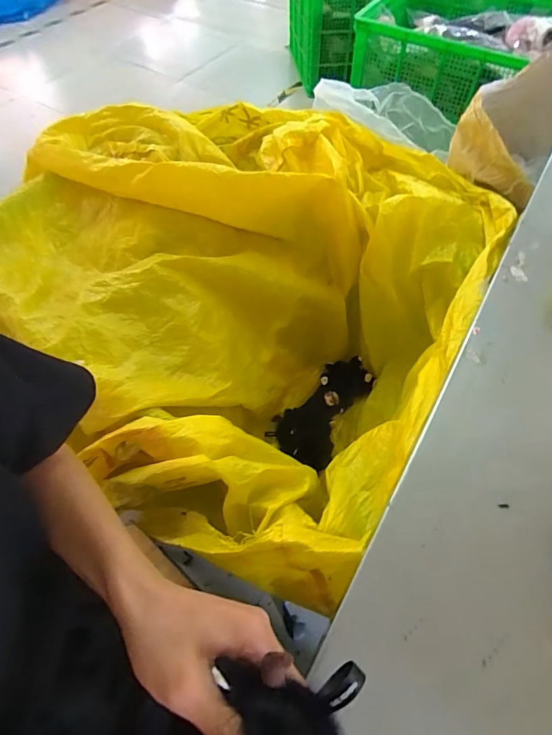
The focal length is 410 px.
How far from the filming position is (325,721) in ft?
0.773

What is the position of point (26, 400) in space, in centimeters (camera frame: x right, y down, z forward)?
(-19.0, 2.4, 32.3)

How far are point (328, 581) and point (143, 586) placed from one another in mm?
291

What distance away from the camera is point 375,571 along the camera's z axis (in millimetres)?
405

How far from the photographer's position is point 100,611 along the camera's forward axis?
0.435 meters

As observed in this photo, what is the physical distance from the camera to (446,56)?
1.412m

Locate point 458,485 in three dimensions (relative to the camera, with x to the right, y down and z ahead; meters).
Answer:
(0.199, 0.127, 0.442)

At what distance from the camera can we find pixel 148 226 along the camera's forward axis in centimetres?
88.9

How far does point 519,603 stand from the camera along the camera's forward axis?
1.243 ft

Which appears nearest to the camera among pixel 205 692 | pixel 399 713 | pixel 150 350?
pixel 205 692

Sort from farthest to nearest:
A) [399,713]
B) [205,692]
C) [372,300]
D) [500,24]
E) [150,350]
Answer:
[500,24]
[372,300]
[150,350]
[399,713]
[205,692]

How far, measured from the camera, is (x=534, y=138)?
126.2 centimetres

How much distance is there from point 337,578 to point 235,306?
523mm

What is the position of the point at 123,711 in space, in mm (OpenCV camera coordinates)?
(-146, 331, 415)

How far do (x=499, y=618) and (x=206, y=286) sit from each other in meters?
0.675

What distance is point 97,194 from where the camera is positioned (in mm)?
915

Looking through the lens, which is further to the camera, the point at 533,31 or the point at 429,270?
the point at 533,31

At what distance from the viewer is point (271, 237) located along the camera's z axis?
0.913 m

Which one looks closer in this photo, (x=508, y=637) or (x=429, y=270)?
(x=508, y=637)

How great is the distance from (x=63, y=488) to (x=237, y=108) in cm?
99.0

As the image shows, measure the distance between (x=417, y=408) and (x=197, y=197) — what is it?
2.040 feet

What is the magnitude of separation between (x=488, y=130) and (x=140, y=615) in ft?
3.661

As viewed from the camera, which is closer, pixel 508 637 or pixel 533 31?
pixel 508 637
